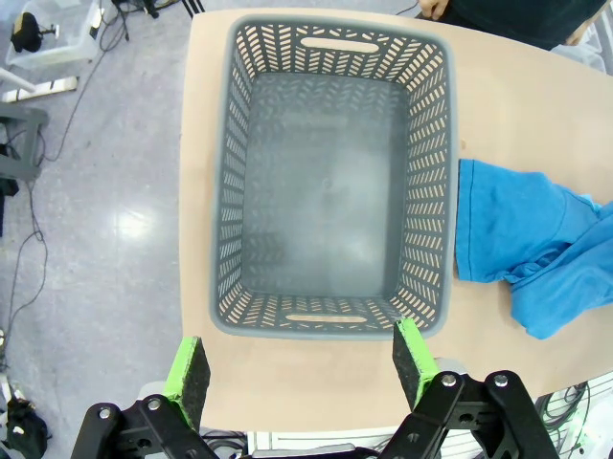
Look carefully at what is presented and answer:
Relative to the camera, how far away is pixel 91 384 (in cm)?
130.4

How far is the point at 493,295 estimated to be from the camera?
442 millimetres

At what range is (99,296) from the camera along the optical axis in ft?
4.21

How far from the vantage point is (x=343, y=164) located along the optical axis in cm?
41.9

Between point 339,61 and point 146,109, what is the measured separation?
1157 millimetres

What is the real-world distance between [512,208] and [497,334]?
18.7cm

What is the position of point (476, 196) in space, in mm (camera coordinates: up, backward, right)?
(48, -426, 229)

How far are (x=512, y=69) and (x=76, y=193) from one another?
1555 mm

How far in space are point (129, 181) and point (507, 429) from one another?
144.0 cm

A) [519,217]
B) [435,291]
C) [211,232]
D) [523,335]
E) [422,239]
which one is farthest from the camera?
[523,335]

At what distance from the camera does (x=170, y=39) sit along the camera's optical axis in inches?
48.68

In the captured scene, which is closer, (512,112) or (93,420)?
(93,420)

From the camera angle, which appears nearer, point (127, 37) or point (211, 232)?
point (211, 232)

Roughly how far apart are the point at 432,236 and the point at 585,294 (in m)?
0.27

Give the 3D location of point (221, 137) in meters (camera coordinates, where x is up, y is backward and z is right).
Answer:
(0.084, -0.294, -0.075)

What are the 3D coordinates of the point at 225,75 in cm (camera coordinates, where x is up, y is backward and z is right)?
(14.5, -29.1, -7.4)

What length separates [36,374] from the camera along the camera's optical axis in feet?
4.25

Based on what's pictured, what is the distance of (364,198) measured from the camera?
16.66 inches

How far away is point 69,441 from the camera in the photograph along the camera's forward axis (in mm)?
1319

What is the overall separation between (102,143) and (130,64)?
366mm

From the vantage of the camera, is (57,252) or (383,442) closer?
(383,442)

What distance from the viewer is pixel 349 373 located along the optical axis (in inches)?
17.34

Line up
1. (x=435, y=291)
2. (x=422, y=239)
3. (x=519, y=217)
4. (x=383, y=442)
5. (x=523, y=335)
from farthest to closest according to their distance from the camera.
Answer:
(x=383, y=442)
(x=523, y=335)
(x=519, y=217)
(x=422, y=239)
(x=435, y=291)
